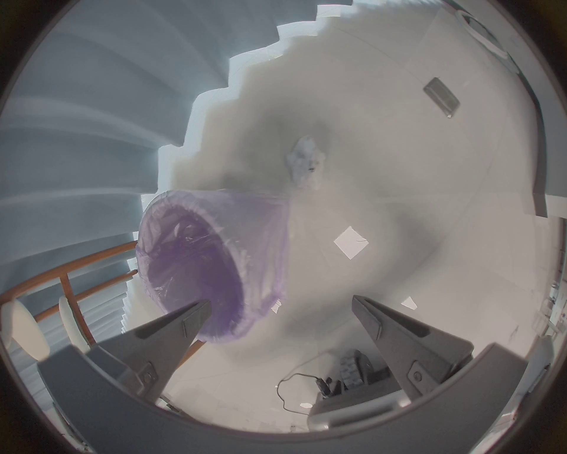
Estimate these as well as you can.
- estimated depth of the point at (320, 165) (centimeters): 29.8
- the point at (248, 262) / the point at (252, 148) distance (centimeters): 33.2
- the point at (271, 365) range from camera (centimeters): 48.4
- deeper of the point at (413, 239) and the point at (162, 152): point at (162, 152)
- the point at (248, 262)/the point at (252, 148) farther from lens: point at (252, 148)
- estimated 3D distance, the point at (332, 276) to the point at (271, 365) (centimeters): 47.6
